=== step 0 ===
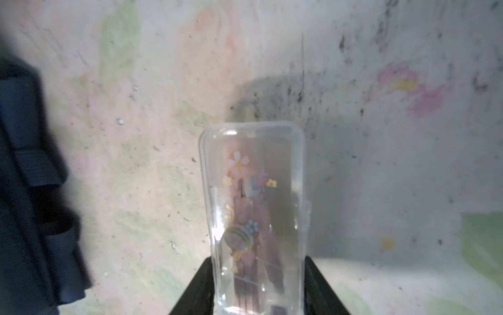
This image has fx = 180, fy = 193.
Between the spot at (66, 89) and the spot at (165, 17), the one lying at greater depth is the spot at (66, 89).
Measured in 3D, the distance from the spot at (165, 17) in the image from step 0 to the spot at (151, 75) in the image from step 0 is 0.030 meters.
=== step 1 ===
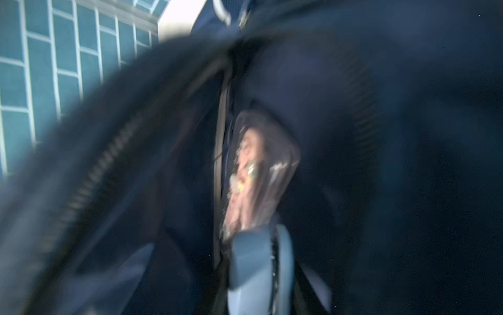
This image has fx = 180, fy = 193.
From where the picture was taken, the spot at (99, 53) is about 0.473 meters away.
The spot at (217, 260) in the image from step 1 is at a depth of 0.157 meters.
